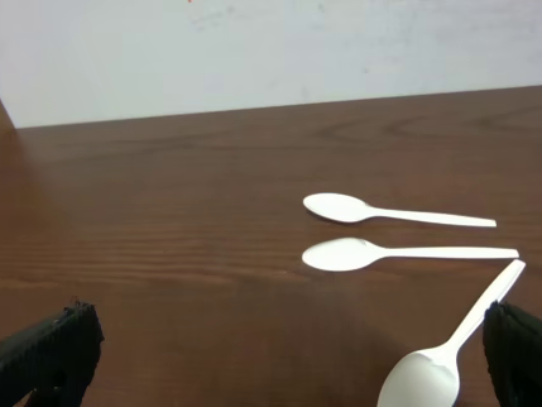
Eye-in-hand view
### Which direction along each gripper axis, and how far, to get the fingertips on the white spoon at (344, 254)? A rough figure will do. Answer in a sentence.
The TCP reaches the white spoon at (344, 254) after a tool-frame translation of 0.05 meters to the right, 0.13 meters down and 0.21 meters forward.

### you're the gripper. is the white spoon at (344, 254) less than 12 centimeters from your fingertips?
nope

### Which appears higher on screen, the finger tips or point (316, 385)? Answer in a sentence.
In the 2D image, the finger tips appear higher than point (316, 385).

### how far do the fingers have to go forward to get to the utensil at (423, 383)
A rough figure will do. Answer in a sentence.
Depth-wise, along the approach, the utensil at (423, 383) lies in front of the fingers by 0.09 meters.

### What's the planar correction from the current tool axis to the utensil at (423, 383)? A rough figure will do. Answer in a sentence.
The sideways and vertical offset from the gripper's axis to the utensil at (423, 383) is 0.08 meters to the right and 0.14 meters down.

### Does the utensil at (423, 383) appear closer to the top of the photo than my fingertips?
Nope.

